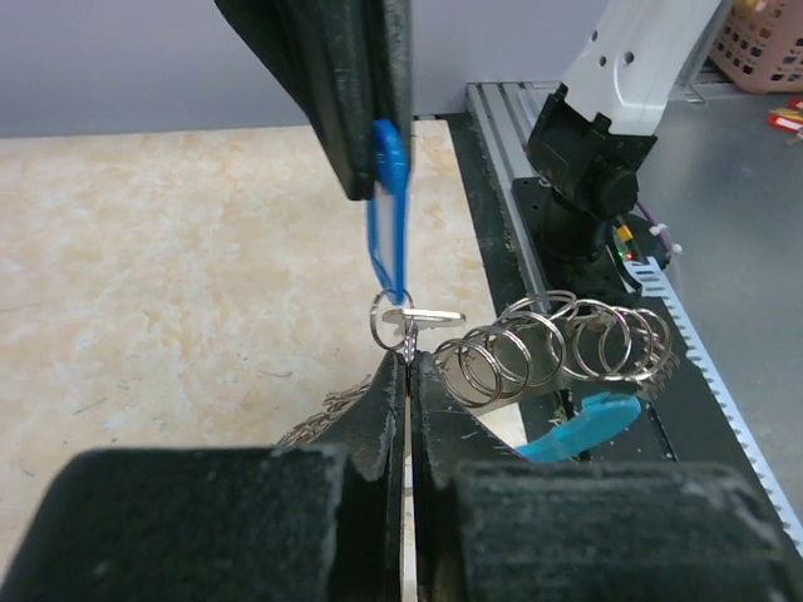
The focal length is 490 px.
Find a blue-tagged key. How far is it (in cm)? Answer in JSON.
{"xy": [385, 213], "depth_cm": 10.5}
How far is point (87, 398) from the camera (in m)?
0.379
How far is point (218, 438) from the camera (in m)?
0.362
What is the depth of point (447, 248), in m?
0.485
